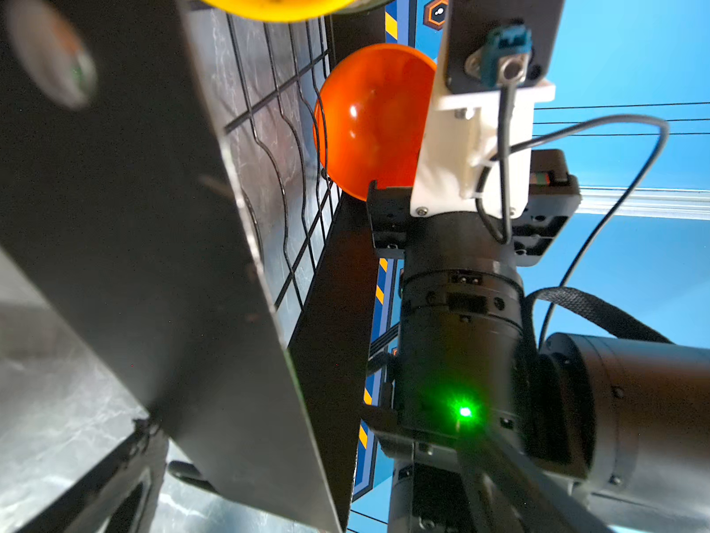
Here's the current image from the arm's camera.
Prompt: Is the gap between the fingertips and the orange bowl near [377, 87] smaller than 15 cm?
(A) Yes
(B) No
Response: B

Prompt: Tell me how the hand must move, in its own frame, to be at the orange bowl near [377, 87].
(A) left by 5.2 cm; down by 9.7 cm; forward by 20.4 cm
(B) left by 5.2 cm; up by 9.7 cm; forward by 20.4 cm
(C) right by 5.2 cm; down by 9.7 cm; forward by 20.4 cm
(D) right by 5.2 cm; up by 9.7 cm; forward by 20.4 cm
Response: D

